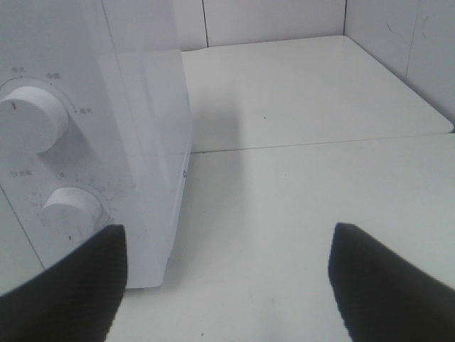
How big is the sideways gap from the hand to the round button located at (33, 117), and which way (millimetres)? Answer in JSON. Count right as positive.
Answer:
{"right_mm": -107}
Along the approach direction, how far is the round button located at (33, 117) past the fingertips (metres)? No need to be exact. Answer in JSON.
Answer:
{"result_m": 0.10}
